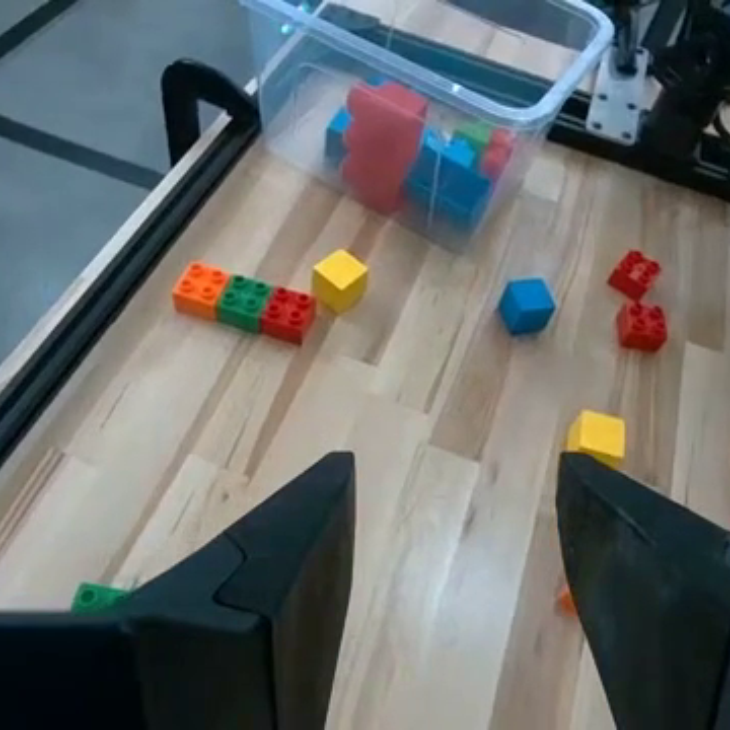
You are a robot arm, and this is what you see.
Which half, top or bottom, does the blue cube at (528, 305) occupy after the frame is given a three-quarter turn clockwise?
Top.

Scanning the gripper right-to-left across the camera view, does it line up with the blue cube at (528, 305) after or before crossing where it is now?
Before.

